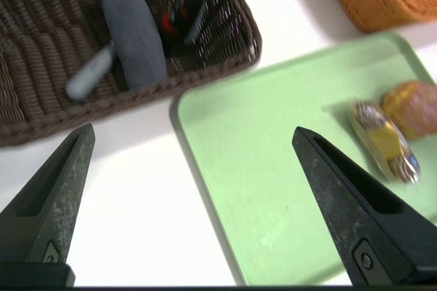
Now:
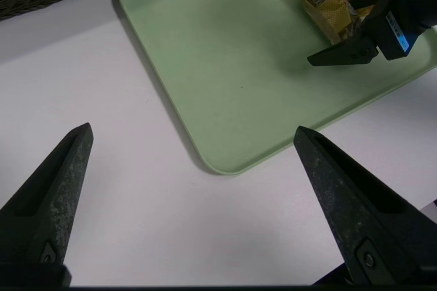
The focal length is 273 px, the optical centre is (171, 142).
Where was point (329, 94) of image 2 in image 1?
hidden
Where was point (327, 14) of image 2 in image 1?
[377, 140]
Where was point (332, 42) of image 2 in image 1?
[379, 166]
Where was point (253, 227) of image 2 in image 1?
out of view
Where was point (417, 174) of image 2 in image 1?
out of view
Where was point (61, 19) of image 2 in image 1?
[122, 130]
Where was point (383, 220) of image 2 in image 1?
on the gripper
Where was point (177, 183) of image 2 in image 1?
out of view
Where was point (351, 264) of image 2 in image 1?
on the gripper
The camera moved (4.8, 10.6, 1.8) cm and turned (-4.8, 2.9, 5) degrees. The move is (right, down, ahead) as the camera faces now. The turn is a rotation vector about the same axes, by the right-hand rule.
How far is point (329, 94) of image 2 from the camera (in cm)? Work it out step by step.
Same point in image 1: hidden, so can't triangulate
Estimated depth ≈ 33.8 cm
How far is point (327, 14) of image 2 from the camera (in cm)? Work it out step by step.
Same point in image 1: (377, 140)
Lens distortion: small
Without the rotation = (377, 140) rotated by (4.8, -2.9, -5) degrees = (355, 101)
Shift in y = 101 - 14 = 87 px
Pixels from centre = 101 - 142 = -41 px
Depth = (focal length · move down - pixels from centre · move ahead) / shift = (273 · 10.6 - (-41) · 1.8) / 87 = (2893.8 - (-73.8)) / 87 = 2967.6 / 87 = 34.1 cm
